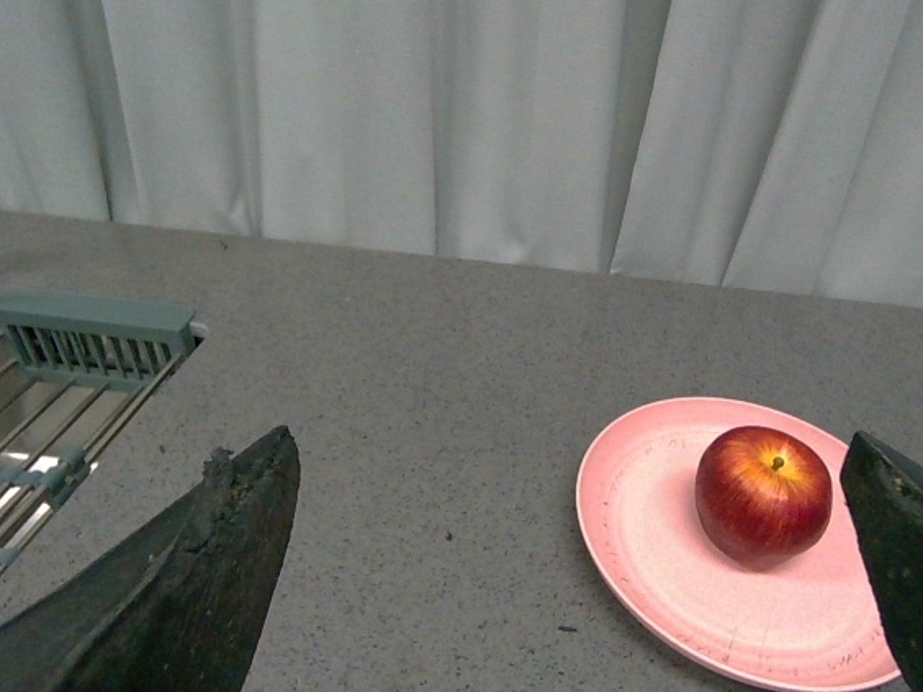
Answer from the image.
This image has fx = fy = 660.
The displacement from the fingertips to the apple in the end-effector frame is 141 millimeters right, 202 millimeters down and 206 millimeters forward.
